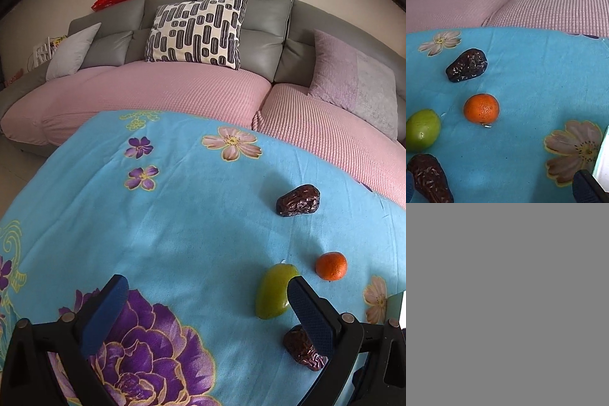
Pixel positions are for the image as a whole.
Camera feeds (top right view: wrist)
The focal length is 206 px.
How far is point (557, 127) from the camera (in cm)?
19.3
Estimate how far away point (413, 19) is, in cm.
52.8
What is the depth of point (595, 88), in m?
0.21
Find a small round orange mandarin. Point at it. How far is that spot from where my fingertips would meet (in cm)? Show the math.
Where the fingertips would meet: pixel (493, 171), depth ≈ 12.9 cm
Small round orange mandarin: pixel (482, 108), depth ≈ 19.7 cm
Forward = object depth - fingertip depth = 19.7 - 12.9 = 6.8 cm
Right of the fingertips ≈ -1.0 cm
Down from the fingertips ≈ -4.2 cm
Straight-line distance = √(forward² + right² + down²) = √(6.8² + (-1.0)² + (-4.2)²) = 8.1 cm
